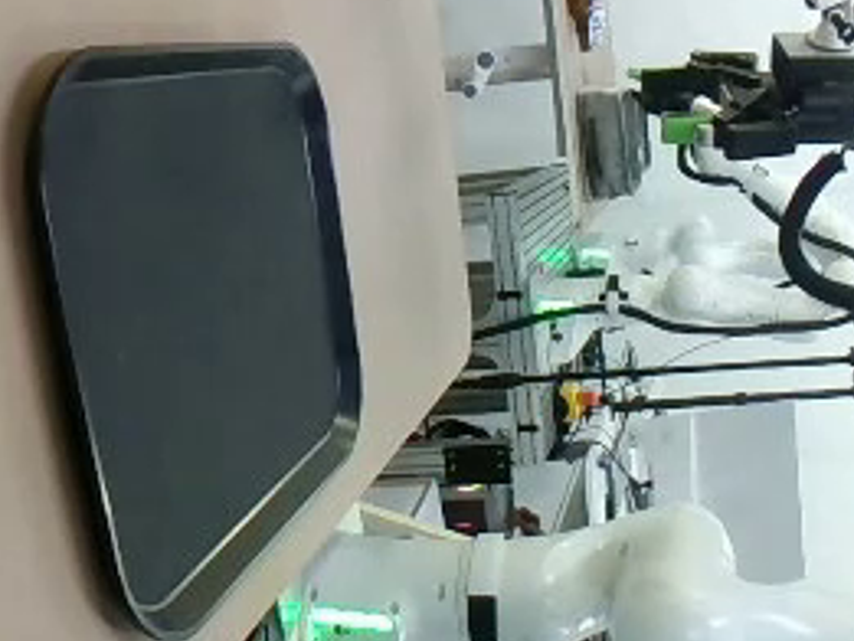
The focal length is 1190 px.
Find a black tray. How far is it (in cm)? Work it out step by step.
Position in the image: (181, 191)
Edges: (161, 46), (236, 574)
Apparent size = √((236 − 161)² + (574 − 46)²) = 533 px
Real size ≈ 26.3 cm
Distance = focal length × real size / apparent size = 1190 × 26.3 / 533 = 58.7 cm
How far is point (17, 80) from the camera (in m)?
0.428
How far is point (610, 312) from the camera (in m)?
2.400
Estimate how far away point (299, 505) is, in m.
0.675
